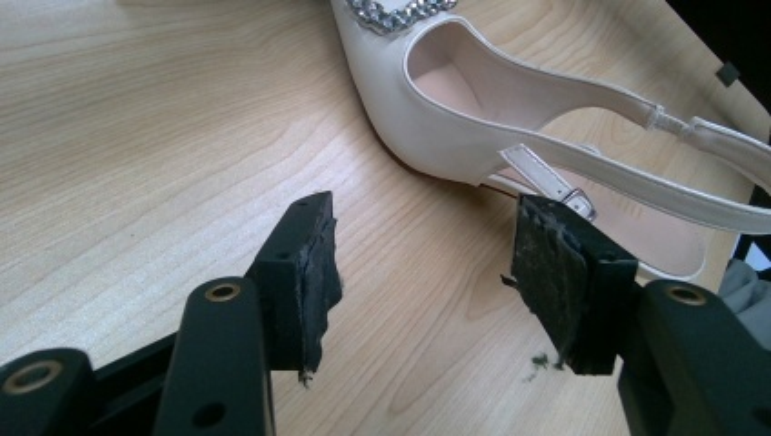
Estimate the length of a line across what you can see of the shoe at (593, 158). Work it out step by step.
Actual span ≈ 19.3 cm
Edges: (342, 42), (756, 233)
Span in the image = √((756 - 342)² + (233 - 42)²) = 456 px
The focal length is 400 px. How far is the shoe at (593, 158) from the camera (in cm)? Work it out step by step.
Depth = focal length · actual span / span in the image = 400 · 19.3 / 456 = 16.9 cm
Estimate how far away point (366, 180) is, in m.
0.202
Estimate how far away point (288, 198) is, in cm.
18.2
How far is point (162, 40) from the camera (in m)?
0.188
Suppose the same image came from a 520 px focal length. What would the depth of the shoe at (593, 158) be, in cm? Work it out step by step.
Depth = focal length · actual span / span in the image = 520 · 19.3 / 456 = 22.0 cm
